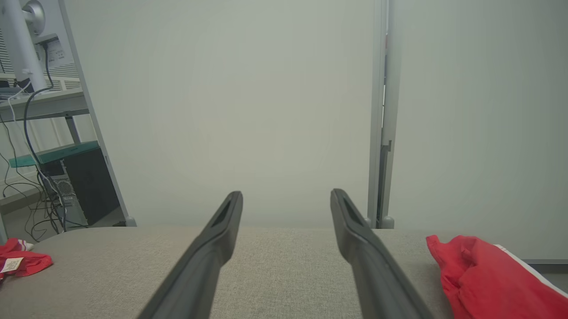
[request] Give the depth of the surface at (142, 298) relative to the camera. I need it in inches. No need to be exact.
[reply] ~12 inches
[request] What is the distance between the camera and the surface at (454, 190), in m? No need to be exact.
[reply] ~0.67 meters
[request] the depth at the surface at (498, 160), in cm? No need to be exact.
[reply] ~61 centimeters
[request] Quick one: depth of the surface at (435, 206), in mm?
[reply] ~695 millimeters
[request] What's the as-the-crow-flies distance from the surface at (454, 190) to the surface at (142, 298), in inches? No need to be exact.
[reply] ~32 inches
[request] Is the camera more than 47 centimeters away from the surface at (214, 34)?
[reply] yes
